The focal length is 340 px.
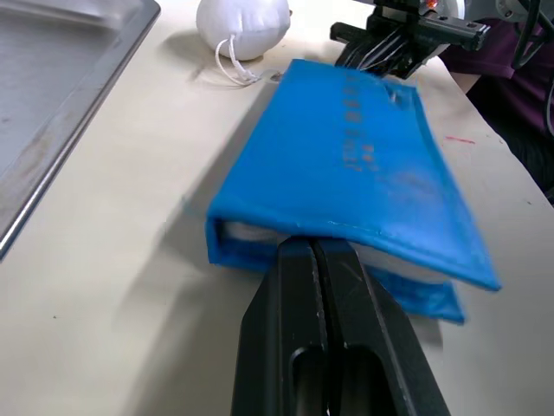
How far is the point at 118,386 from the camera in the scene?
8.4cm

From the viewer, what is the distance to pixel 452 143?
222 mm

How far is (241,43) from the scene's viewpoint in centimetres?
23.1

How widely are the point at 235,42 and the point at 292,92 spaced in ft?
0.28

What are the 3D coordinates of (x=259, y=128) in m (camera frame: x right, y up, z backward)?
(-0.008, 0.032, -0.138)

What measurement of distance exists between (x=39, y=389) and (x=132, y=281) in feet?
0.11

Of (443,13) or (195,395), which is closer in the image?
(195,395)

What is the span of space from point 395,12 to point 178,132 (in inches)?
6.89

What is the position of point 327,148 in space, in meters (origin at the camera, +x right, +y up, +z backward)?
(0.018, 0.023, -0.130)

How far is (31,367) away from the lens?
0.274 ft

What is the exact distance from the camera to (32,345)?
0.286 feet

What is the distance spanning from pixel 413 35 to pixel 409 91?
0.234 feet

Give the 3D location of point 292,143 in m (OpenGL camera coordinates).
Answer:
(0.005, 0.025, -0.131)

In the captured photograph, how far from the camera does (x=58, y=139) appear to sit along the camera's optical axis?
0.360ft

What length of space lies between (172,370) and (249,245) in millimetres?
39

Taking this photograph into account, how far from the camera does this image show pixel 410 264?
95 mm

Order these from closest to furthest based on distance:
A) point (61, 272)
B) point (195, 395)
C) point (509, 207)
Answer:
point (195, 395) < point (61, 272) < point (509, 207)

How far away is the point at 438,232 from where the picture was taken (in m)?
0.10

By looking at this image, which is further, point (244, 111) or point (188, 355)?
point (244, 111)

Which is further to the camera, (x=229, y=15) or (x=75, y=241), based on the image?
(x=229, y=15)

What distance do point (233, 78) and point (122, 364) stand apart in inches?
7.59

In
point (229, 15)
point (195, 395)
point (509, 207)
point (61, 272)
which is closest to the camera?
point (195, 395)

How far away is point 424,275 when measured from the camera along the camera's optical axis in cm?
9.8
